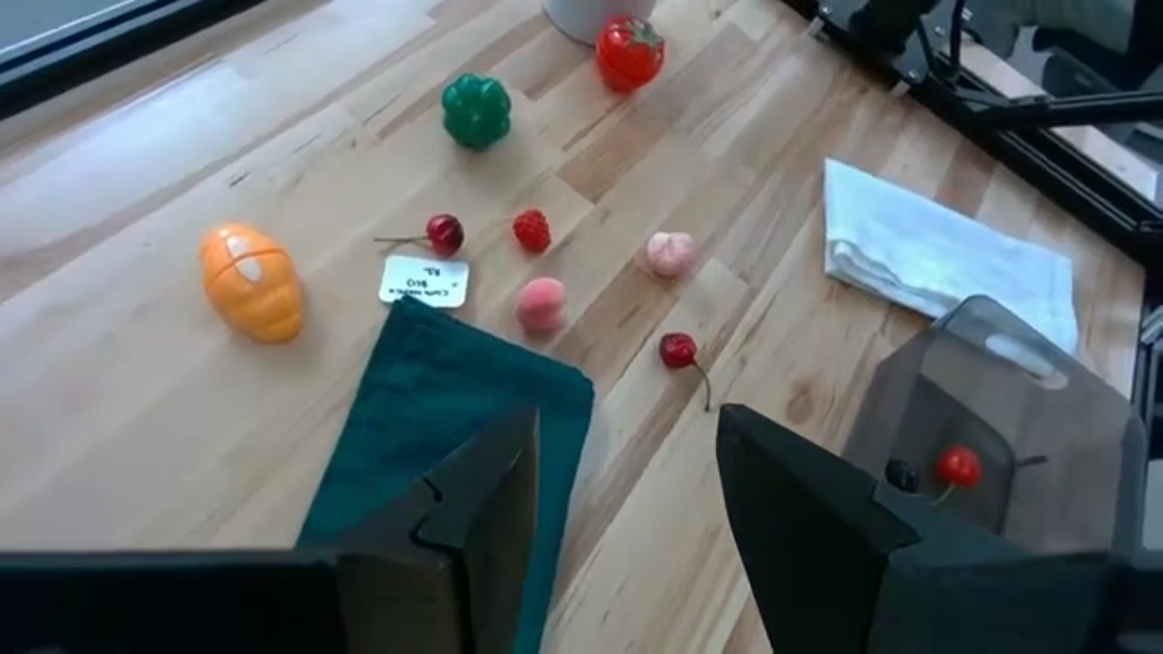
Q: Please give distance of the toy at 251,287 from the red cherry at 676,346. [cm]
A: approximately 24.3 cm
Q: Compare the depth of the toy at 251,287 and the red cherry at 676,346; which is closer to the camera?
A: the toy
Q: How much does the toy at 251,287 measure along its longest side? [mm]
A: approximately 60 mm
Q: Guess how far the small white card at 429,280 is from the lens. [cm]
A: approximately 35.8 cm
